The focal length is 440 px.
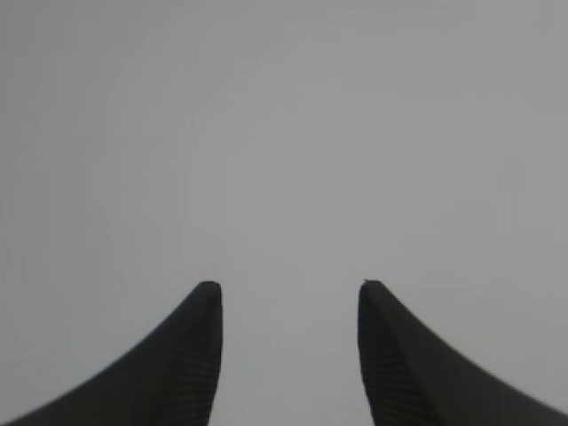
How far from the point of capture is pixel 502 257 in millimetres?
333

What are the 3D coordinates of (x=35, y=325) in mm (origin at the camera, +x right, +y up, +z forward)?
(-178, -91, 316)

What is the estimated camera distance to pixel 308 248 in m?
0.33

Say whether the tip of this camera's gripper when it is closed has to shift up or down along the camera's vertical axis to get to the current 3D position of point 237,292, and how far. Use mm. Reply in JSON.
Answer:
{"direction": "down", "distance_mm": 38}

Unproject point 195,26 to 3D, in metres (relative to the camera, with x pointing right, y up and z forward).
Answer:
(-0.072, 0.140, 0.357)

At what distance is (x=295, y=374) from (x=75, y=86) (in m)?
0.28

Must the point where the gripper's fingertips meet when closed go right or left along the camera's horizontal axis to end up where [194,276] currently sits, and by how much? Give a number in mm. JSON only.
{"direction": "left", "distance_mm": 69}

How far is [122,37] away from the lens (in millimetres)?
353

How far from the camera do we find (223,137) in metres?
0.34

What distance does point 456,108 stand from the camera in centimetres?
35.3

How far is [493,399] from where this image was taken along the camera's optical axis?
0.217 ft

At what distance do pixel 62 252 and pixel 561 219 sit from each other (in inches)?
14.87

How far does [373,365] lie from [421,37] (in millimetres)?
326

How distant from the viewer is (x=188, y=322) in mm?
94

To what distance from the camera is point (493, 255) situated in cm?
33.3

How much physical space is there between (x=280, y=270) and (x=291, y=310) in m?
0.03

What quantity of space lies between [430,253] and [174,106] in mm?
229

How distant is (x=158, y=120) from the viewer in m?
0.34

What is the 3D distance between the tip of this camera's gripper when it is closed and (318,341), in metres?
0.21

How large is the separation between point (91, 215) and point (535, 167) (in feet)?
1.13

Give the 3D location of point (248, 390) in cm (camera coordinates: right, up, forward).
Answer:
(-2.5, -13.6, 31.1)

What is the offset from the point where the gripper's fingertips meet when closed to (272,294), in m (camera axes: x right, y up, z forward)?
(-0.011, -0.039, 0.203)
